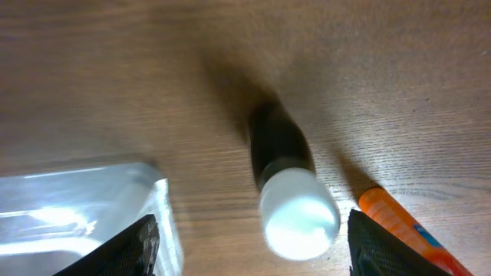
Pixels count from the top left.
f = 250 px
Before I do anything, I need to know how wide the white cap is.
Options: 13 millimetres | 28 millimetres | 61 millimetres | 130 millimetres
28 millimetres
